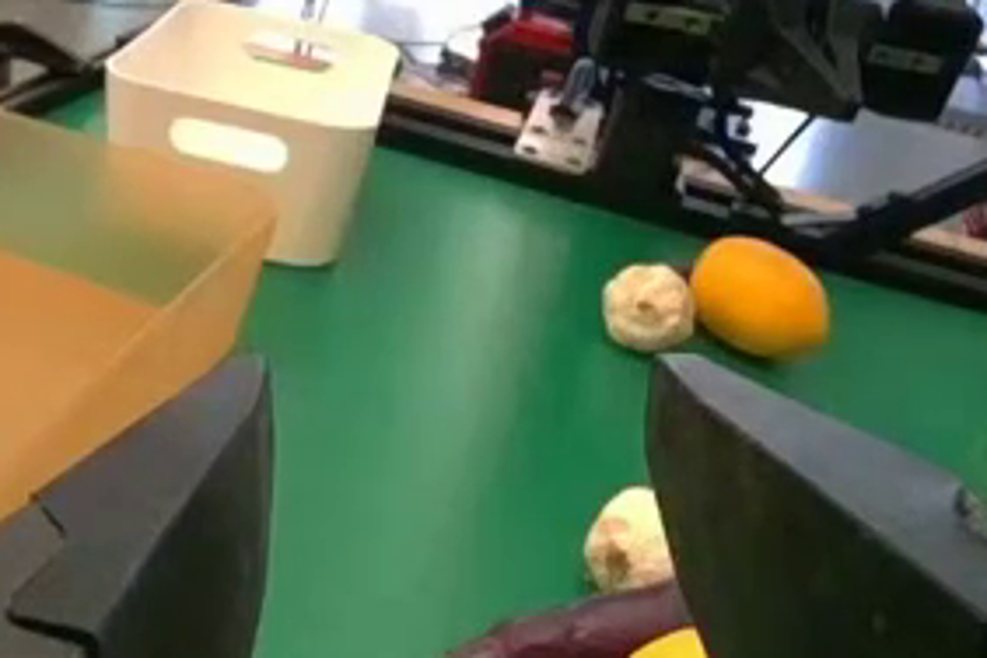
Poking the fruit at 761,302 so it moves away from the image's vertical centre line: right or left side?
left
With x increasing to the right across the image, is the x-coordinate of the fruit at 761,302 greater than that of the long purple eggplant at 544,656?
yes
